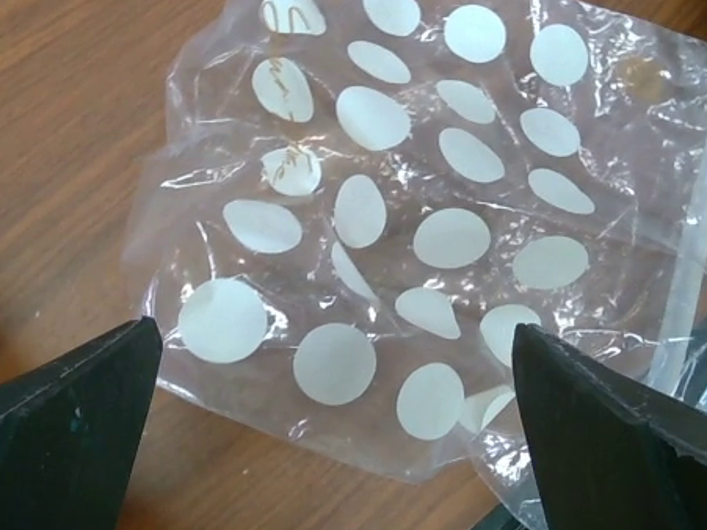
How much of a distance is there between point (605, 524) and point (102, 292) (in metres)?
0.240

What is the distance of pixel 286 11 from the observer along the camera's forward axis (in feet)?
0.796

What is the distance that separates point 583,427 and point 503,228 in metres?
0.143

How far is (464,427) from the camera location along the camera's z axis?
0.785ft

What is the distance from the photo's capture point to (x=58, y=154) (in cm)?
28.0

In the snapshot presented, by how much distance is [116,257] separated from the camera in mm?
280

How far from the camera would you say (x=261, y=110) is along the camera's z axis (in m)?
0.249

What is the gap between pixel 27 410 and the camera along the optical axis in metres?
0.093

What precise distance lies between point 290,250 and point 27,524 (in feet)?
0.449

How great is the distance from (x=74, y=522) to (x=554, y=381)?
0.090 meters

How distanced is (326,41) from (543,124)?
0.104 metres

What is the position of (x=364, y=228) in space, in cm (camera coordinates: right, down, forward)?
(0.4, -1.4, 23.6)

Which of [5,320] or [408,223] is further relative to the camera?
[5,320]

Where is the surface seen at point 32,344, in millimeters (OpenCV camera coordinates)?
(-142, 35, 273)

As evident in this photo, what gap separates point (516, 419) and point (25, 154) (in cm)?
24.5

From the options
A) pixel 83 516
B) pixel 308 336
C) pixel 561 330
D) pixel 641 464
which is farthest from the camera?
pixel 561 330

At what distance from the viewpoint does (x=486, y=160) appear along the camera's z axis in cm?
24.1

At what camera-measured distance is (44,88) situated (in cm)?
28.1

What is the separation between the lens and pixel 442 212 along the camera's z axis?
0.231m

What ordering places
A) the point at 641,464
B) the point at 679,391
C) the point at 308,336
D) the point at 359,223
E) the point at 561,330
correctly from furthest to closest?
the point at 679,391, the point at 561,330, the point at 359,223, the point at 308,336, the point at 641,464

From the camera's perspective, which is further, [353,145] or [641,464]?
[353,145]

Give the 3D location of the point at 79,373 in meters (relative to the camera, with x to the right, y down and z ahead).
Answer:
(-0.048, 0.019, 0.109)
